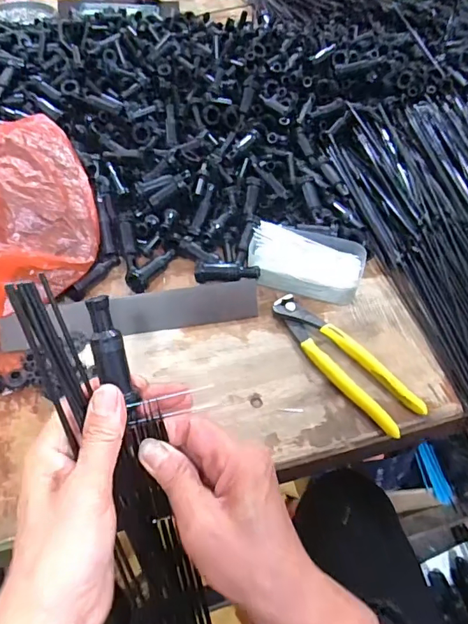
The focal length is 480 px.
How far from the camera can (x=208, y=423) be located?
11.05 inches

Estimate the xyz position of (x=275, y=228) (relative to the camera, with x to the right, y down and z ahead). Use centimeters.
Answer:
(4.6, -9.2, 52.4)

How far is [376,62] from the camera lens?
0.697 metres

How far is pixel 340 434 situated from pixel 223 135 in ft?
1.361

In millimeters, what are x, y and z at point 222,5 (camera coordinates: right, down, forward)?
(-25, -695, 1081)

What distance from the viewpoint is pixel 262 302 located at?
0.491 m

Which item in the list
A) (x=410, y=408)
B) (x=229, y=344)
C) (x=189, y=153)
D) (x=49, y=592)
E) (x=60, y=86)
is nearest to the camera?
(x=49, y=592)

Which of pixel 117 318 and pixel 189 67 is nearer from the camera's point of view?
pixel 117 318

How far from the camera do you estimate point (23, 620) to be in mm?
215

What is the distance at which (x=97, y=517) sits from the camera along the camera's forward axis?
0.232m

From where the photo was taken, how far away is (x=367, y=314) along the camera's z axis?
49.9 centimetres

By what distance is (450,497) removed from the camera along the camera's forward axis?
35.32 inches

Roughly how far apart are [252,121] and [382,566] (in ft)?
1.803

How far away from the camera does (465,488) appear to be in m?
0.883

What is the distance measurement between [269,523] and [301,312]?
254 millimetres

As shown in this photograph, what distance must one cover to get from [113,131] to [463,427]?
77.0 cm

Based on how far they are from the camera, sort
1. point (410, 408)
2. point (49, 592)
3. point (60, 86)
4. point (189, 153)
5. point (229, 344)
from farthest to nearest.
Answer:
point (60, 86)
point (189, 153)
point (229, 344)
point (410, 408)
point (49, 592)

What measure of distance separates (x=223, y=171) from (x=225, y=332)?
222mm

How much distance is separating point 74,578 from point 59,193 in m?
0.375

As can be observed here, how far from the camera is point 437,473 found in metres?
0.908

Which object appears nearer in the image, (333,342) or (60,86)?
(333,342)

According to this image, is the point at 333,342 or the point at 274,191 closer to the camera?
the point at 333,342

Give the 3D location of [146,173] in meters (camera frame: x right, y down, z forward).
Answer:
(-0.101, -0.162, 0.555)
